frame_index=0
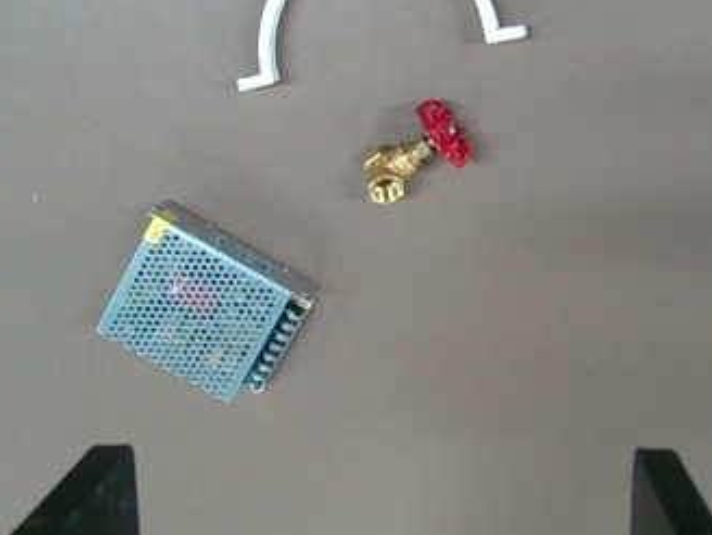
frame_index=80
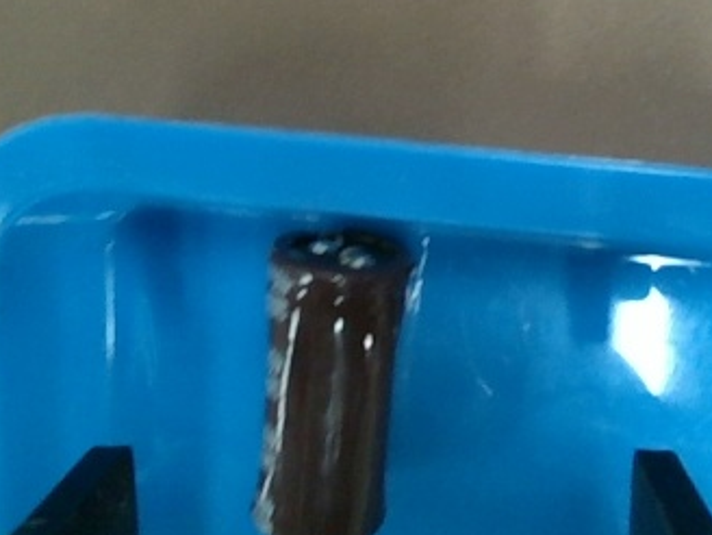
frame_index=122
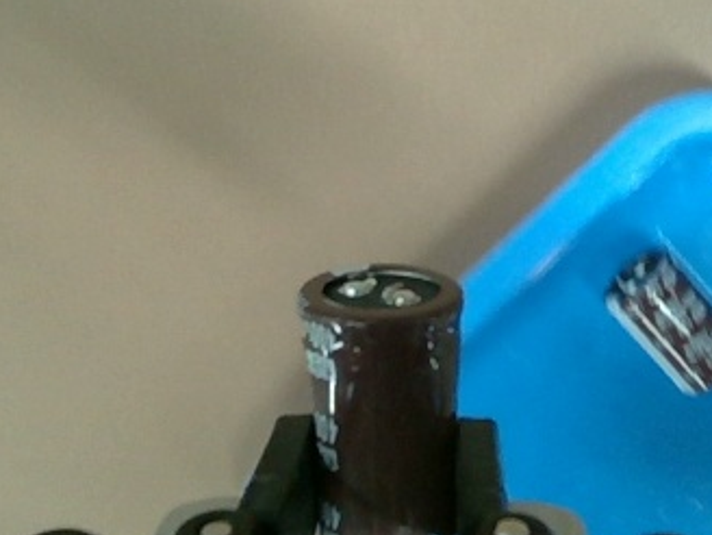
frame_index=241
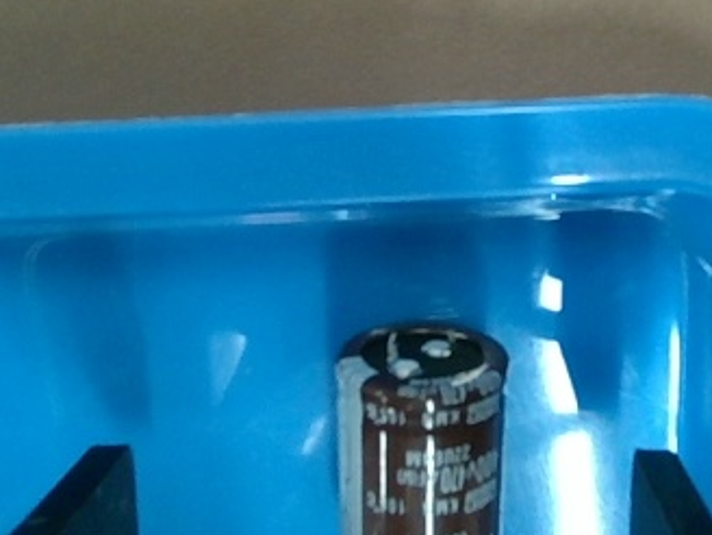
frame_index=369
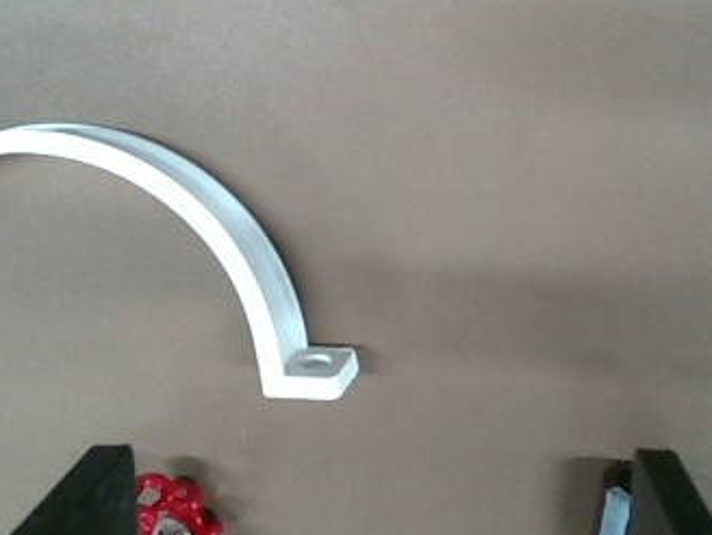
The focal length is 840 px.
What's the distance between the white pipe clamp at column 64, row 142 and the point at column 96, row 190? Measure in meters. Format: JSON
{"estimate_m": 0.029}
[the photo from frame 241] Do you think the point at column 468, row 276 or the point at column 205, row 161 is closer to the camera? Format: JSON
{"estimate": "point at column 205, row 161"}
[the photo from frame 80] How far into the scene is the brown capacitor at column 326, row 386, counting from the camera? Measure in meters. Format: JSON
{"estimate_m": 0.162}
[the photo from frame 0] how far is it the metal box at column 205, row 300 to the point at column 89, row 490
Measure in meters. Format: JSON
{"estimate_m": 0.482}
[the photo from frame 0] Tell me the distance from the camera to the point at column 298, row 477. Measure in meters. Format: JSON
{"estimate_m": 0.686}
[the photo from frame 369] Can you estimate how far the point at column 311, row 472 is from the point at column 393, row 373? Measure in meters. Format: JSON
{"estimate_m": 0.050}
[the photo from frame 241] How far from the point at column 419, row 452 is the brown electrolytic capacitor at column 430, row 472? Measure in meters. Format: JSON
{"estimate_m": 0.004}
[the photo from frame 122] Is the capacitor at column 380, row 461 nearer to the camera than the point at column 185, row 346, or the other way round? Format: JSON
{"estimate": "capacitor at column 380, row 461"}
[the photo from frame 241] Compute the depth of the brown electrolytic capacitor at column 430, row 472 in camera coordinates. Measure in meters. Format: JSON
{"estimate_m": 0.140}
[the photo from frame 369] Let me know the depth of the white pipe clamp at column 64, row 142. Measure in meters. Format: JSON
{"estimate_m": 0.269}
